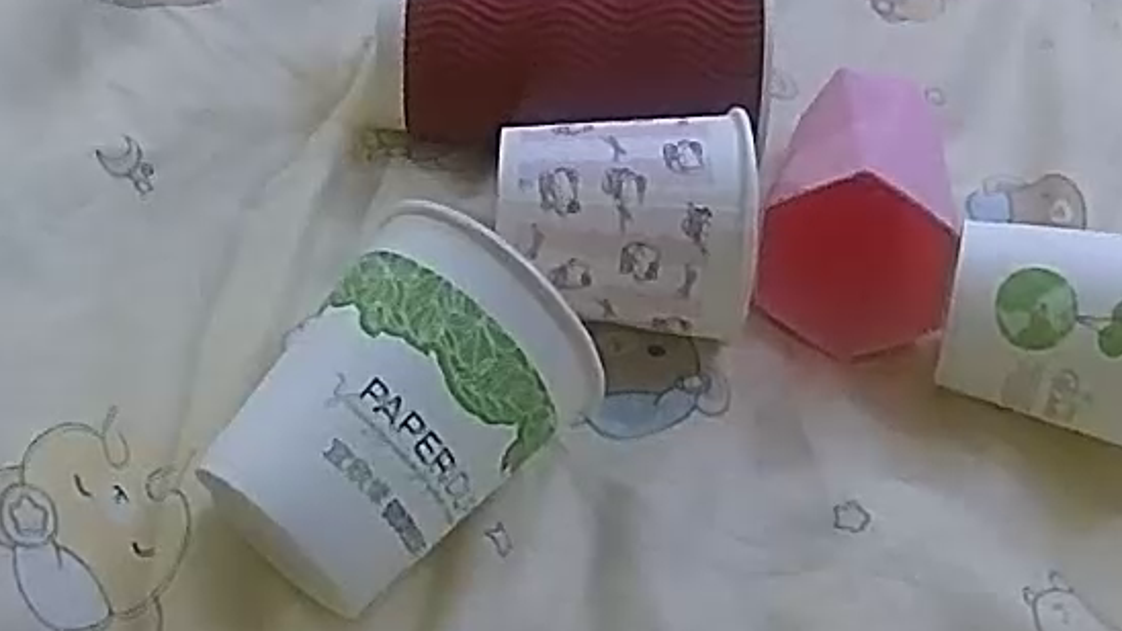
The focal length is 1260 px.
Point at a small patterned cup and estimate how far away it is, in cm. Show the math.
Position in the image: (631, 224)
Opposite edges: (626, 121), (626, 326)
Span in pixels = 326 - 121 = 205 px
Real span ≈ 5.8 cm
Depth = focal length × real span / span in pixels = 1260 × 5.8 / 205 = 35.6 cm
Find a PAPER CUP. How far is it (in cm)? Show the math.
Position in the image: (402, 414)
Opposite edges: (266, 557), (529, 265)
Span in pixels = √((529 - 266)² + (557 - 265)²) = 393 px
Real span ≈ 9.0 cm
Depth = focal length × real span / span in pixels = 1260 × 9.0 / 393 = 28.9 cm
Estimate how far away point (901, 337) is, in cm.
36.9
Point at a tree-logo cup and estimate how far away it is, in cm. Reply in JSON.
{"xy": [1082, 337], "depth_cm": 33.1}
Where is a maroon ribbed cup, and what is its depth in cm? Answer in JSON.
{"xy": [576, 39], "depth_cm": 39.7}
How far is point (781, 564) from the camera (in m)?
0.32
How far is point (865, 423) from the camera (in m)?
0.36
